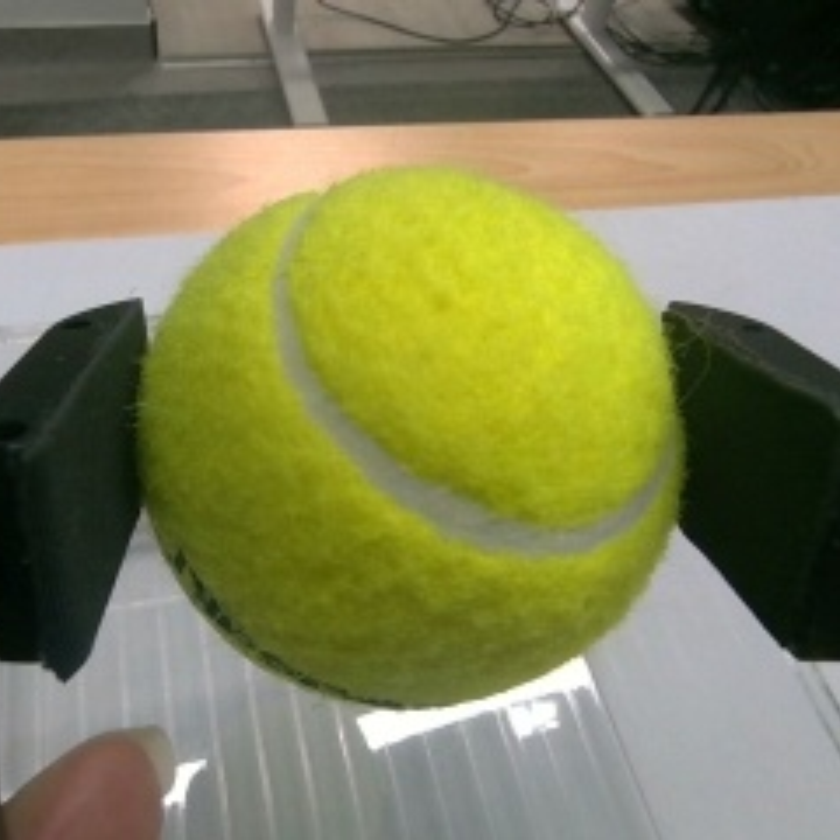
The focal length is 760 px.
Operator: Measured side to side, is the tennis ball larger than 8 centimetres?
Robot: No
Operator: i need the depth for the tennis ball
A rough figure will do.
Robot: 6 centimetres
